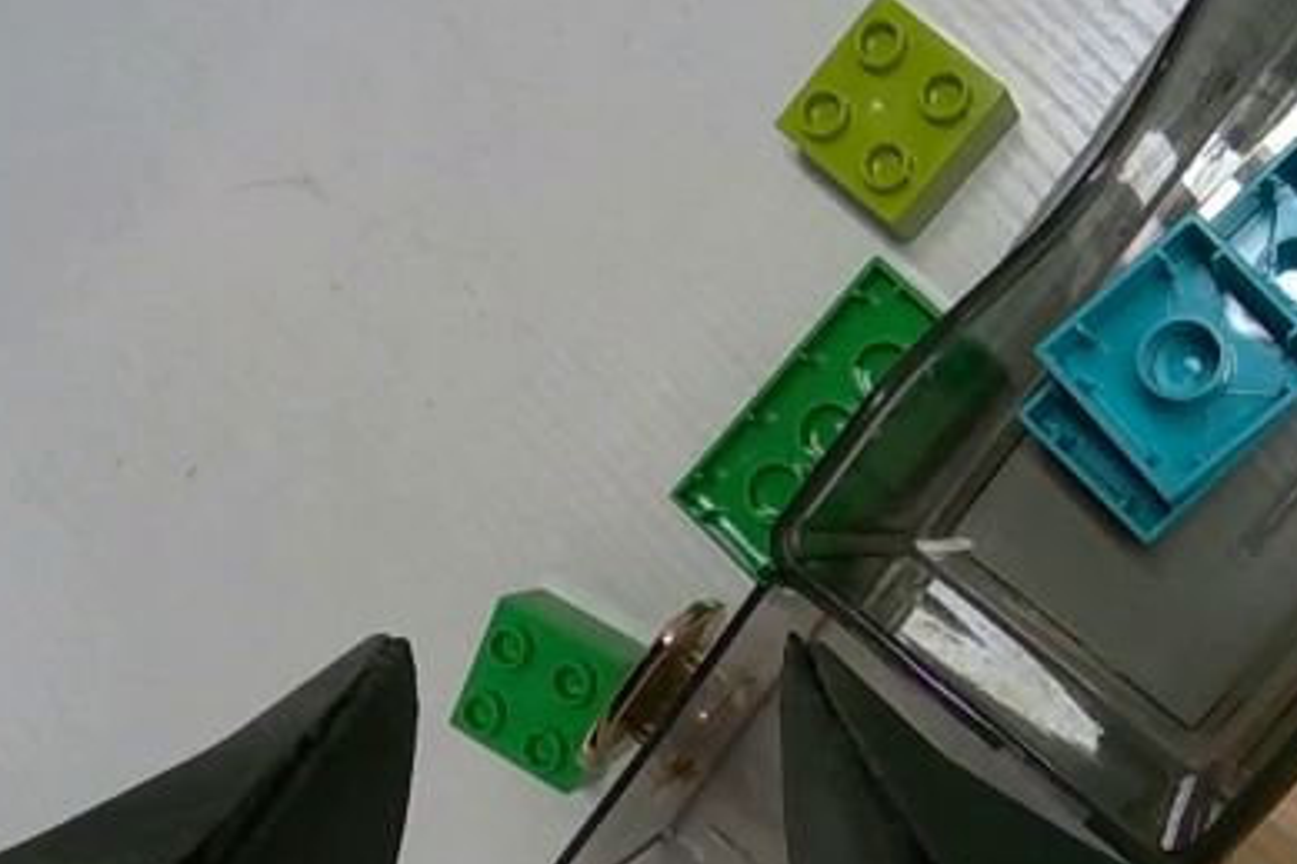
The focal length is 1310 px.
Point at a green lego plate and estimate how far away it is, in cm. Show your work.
Pixel: (898, 111)
Edges: (828, 56), (965, 174)
Span in pixels = sqrt((965 - 828)^2 + (174 - 56)^2) = 181 px
True span: about 3.4 cm
Depth = focal length * true span / span in pixels = 1310 * 3.4 / 181 = 24.6 cm
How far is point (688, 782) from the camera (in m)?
0.264
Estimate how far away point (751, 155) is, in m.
0.271
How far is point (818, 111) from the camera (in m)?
0.247
